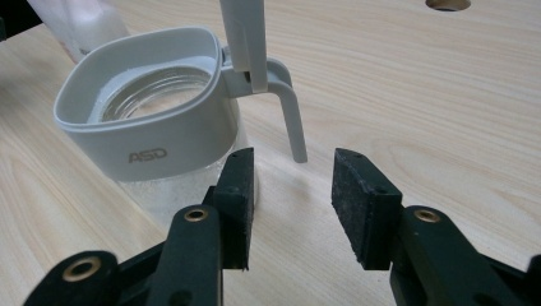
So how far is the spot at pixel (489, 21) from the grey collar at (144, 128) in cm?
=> About 37.4 centimeters
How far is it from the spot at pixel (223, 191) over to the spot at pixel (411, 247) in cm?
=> About 4.7 centimeters
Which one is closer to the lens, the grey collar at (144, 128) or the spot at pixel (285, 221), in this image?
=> The grey collar at (144, 128)
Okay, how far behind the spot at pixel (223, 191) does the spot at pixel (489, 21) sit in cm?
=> About 22.9 centimeters
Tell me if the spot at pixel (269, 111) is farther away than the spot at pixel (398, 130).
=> Yes
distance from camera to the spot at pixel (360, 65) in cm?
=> About 28.1 centimeters
